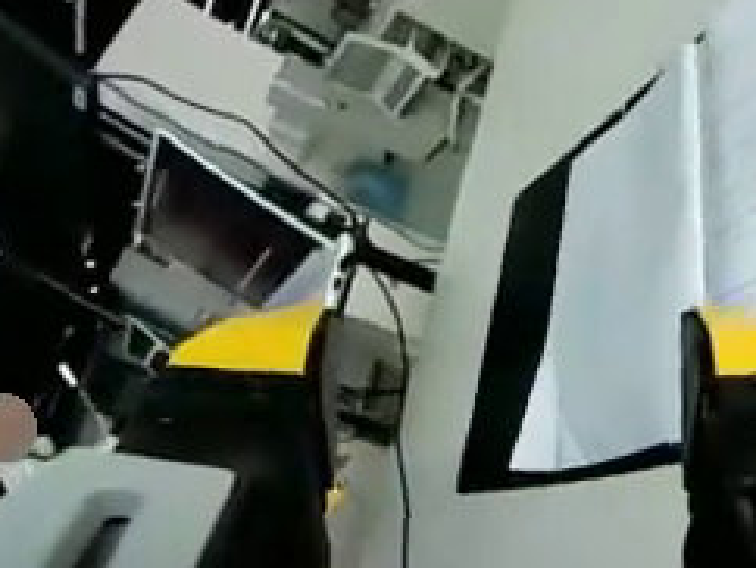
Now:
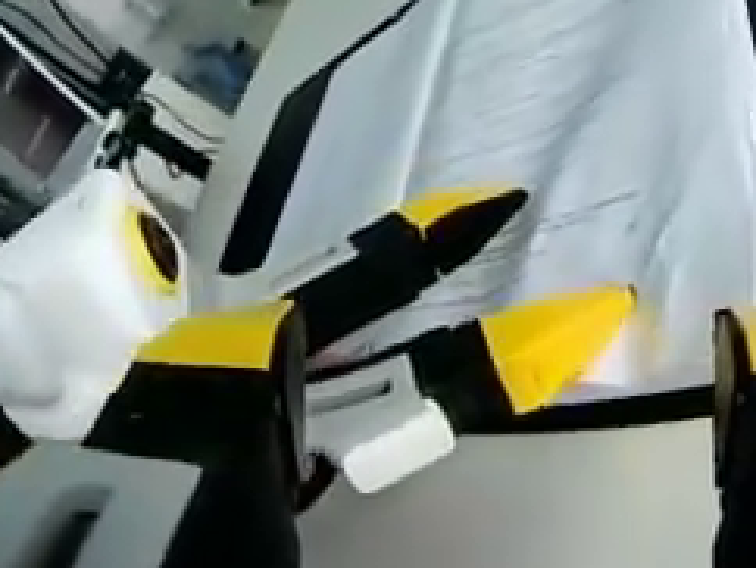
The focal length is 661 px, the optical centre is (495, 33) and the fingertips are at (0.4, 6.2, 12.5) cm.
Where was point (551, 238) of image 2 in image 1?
out of view
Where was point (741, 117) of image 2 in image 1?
out of view
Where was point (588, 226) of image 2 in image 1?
out of view
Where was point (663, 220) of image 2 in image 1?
out of view
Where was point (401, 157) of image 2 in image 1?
[689, 223]
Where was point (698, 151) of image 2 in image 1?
out of view
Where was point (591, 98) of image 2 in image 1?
out of view
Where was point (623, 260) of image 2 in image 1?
out of view
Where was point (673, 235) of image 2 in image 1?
out of view
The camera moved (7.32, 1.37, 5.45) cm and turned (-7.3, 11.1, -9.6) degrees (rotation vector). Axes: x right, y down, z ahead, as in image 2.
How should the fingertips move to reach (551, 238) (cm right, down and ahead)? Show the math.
Same point in image 1: out of view, so can't triangulate
Estimated depth: about 22.9 cm
Right of the camera: about 2.0 cm
Down from the camera: about 7.4 cm
Offset = (right, down, depth) - fingertips = (2.0, 7.4, 22.9) - (0.4, 6.2, 12.5) = (1.6, 1.2, 10.4) cm
Between the fingers? no
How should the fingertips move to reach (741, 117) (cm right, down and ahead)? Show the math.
Same point in image 1: out of view, so can't triangulate
Estimated depth: about 19.7 cm
Right of the camera: about 7.8 cm
Down from the camera: about 2.6 cm
Offset = (right, down, depth) - fingertips = (7.8, 2.6, 19.7) - (0.4, 6.2, 12.5) = (7.4, -3.6, 7.2) cm
Between the fingers? no
